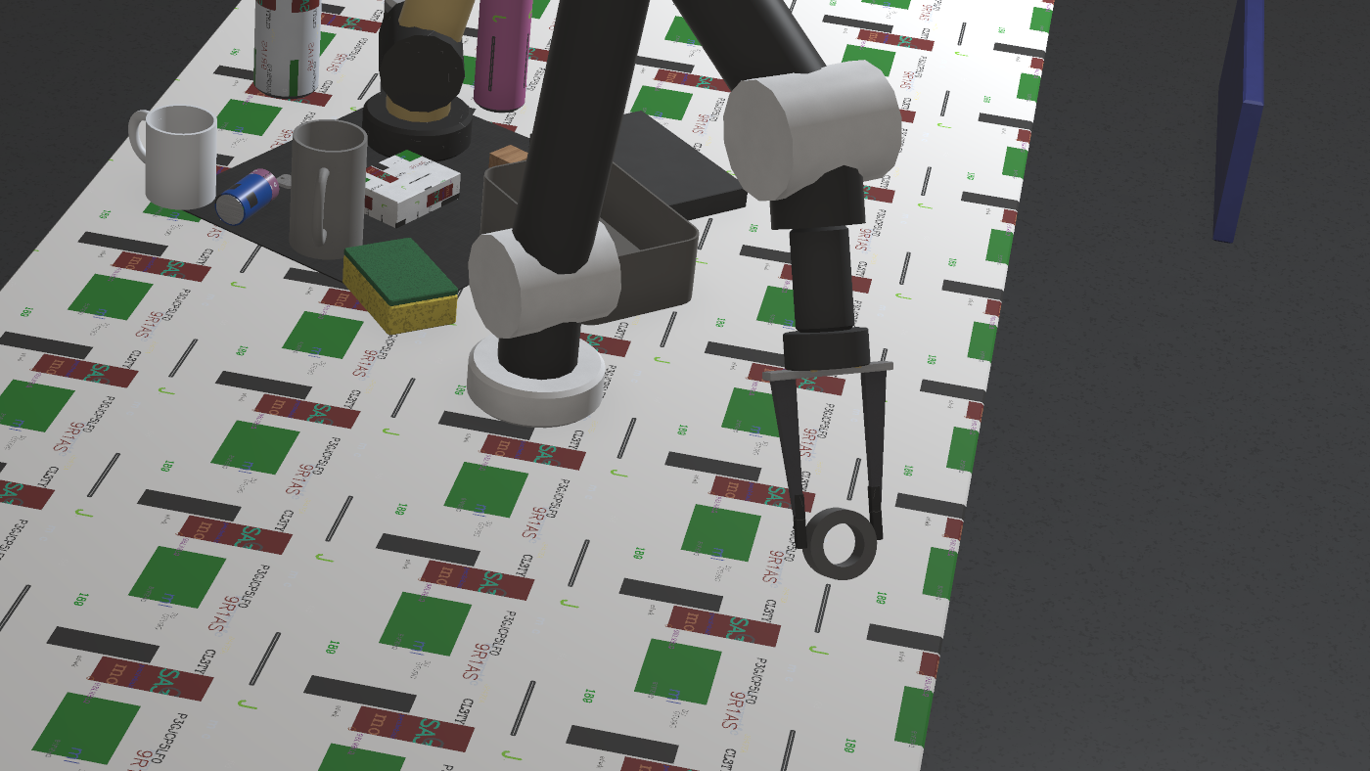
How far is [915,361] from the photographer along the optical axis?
2.556 m

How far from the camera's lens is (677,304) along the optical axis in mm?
2596

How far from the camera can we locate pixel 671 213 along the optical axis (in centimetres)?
261.5

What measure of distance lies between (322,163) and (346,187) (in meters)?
0.034

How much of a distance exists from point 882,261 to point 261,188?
1.933 feet

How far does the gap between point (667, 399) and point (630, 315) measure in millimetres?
140

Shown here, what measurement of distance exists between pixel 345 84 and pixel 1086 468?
4.795 ft

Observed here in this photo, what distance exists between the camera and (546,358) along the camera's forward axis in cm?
238.5

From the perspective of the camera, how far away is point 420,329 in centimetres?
251.0

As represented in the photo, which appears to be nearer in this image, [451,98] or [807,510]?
[807,510]

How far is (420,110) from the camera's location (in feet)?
9.083

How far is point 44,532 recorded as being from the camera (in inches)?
86.31

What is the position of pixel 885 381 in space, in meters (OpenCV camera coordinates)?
(0.147, -0.003, 2.087)

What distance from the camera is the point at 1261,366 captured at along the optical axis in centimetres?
429.3

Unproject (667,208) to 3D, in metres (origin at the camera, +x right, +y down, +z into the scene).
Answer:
(-0.016, -0.162, 2.619)

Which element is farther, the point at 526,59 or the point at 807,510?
the point at 526,59

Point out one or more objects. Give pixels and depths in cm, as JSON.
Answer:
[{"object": "mug", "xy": [177, 155], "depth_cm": 263.0}, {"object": "box", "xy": [408, 188], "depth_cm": 268.2}]
